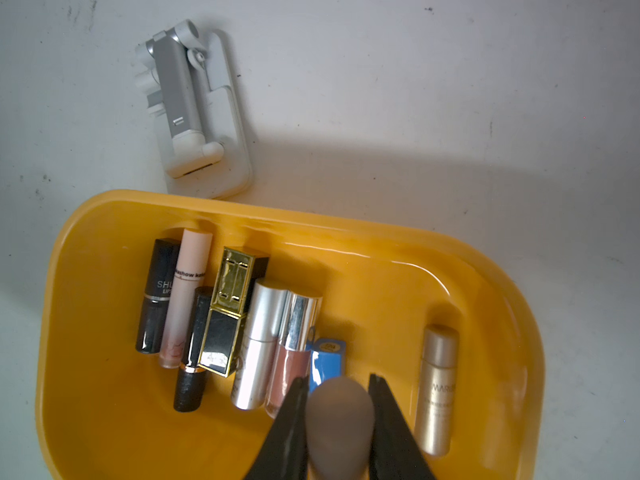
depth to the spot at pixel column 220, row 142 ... 184 mm
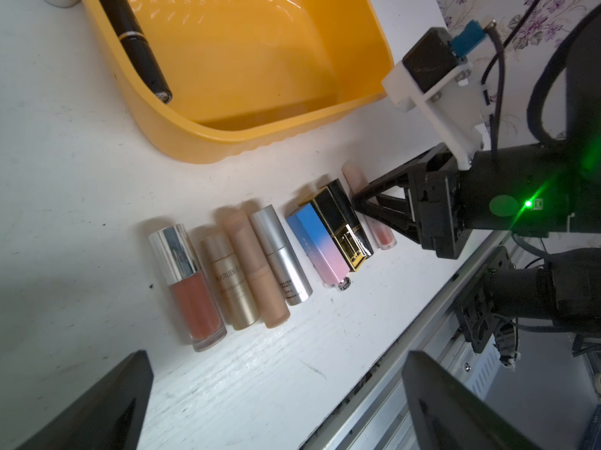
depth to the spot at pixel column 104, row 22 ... 110 mm
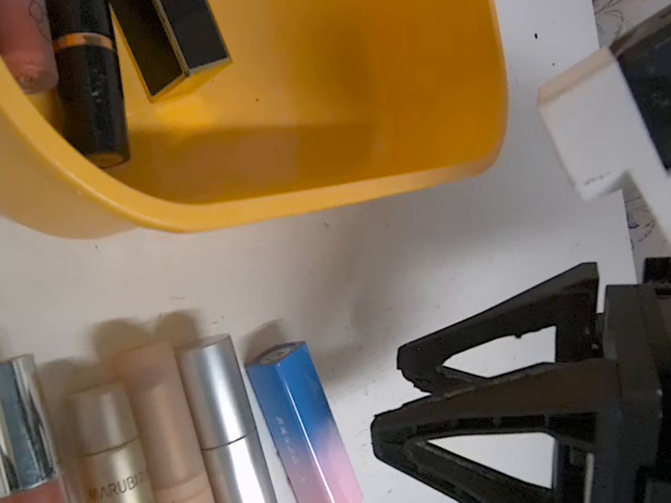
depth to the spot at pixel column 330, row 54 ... 304 mm
